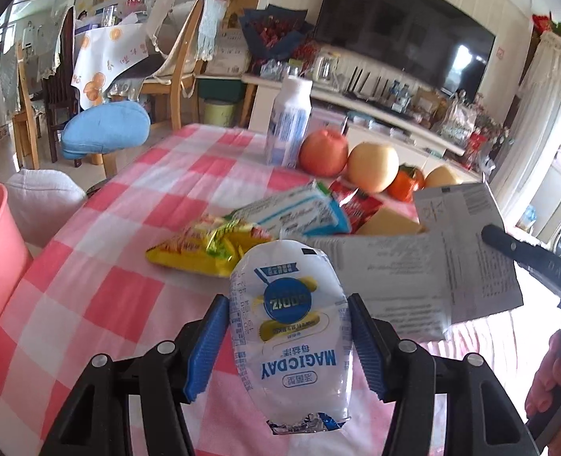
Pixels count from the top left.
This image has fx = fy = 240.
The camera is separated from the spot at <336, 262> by 17.1cm.
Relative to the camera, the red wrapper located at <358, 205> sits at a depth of 26.1cm.
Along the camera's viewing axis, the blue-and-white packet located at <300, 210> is 20.9cm out.
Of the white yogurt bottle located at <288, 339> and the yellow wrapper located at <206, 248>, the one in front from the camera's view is the white yogurt bottle.
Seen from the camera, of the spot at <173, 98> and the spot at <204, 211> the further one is the spot at <173, 98>.
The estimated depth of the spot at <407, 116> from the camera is 125.3cm.
